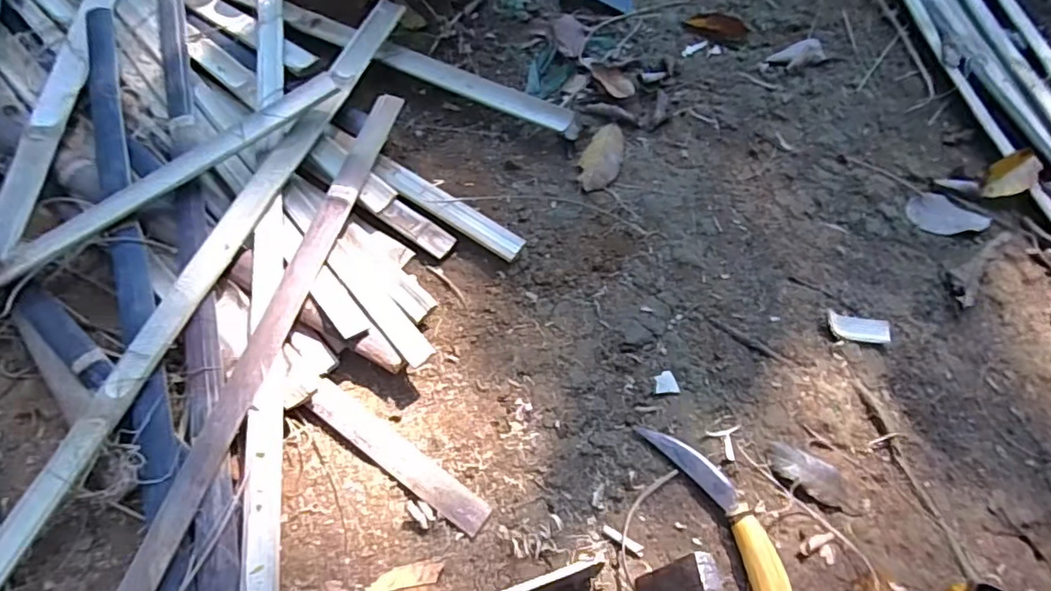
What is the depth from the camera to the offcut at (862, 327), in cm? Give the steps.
Edge pixels: (827, 323), (891, 335)
True size across the line of sight ≈ 7.6 cm
Size in pixels = √((891 − 827)² + (335 − 323)²) = 65 px
Focal length ≈ 570 px
Distance = focal length × true size / size in pixels = 570 × 7.6 / 65 = 66.6 cm
